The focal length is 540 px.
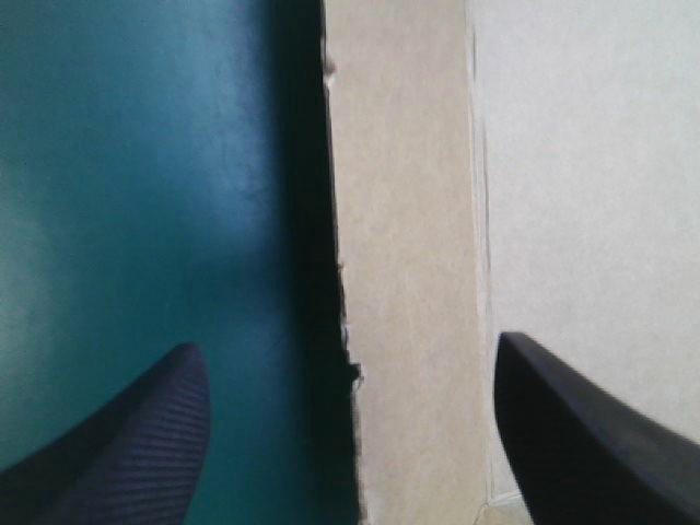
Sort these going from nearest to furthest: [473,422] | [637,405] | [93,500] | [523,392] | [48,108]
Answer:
[93,500] → [523,392] → [48,108] → [473,422] → [637,405]

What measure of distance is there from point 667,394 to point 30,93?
0.314 meters

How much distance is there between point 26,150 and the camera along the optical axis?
186mm

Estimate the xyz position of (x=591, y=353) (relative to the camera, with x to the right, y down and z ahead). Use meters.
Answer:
(0.118, 0.057, 0.263)

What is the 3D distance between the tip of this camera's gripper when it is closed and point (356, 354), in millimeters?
44

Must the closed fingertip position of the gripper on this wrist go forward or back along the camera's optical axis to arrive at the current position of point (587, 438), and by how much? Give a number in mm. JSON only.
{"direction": "back", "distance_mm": 41}

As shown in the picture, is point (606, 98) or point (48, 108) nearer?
point (48, 108)

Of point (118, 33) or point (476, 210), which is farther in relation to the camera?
point (476, 210)

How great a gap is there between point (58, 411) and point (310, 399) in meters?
0.094

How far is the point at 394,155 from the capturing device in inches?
7.05

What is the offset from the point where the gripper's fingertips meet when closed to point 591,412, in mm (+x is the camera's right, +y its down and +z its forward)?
(36, -4, -37)

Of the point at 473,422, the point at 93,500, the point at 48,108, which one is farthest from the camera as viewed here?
the point at 473,422

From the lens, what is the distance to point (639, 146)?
10.12 inches

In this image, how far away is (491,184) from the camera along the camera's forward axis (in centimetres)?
23.8

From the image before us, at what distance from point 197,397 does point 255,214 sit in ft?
0.356

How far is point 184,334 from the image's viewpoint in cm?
20.9

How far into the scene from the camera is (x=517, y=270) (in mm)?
247

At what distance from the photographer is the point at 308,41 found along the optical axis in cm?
20.8

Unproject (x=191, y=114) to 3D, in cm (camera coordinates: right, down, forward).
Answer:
(-5.6, -4.5, 19.9)

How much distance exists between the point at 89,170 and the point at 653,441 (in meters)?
0.184

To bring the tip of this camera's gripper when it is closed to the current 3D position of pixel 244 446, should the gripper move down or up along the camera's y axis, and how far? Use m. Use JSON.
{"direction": "down", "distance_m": 0.054}

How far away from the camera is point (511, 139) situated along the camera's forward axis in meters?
0.238

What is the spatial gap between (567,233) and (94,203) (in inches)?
7.90

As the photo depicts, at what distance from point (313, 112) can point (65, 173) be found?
0.301ft

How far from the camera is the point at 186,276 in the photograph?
20.6 cm

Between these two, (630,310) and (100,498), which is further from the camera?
(630,310)

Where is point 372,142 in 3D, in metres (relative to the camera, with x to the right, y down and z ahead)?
(0.008, -0.029, 0.169)
